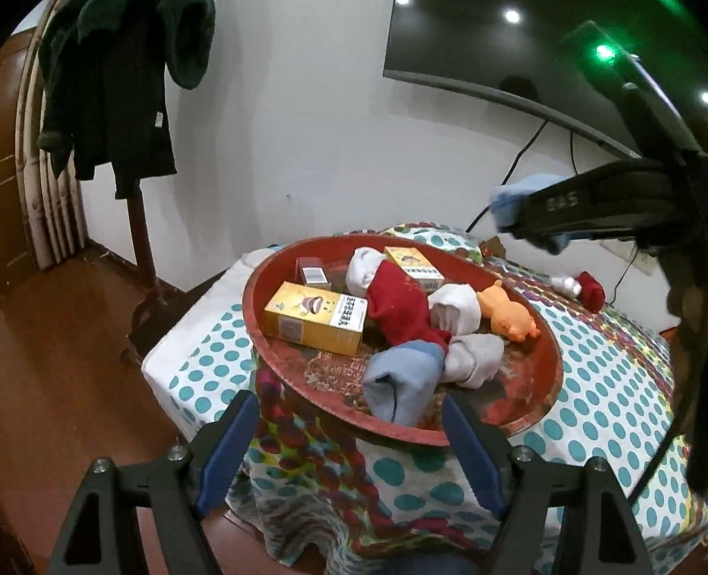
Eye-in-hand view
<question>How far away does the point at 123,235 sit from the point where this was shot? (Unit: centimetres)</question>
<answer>About 128.3 cm.</answer>
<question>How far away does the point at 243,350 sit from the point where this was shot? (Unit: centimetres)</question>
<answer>About 44.0 cm.</answer>
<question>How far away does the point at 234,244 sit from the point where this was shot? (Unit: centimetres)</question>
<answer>About 88.9 cm.</answer>
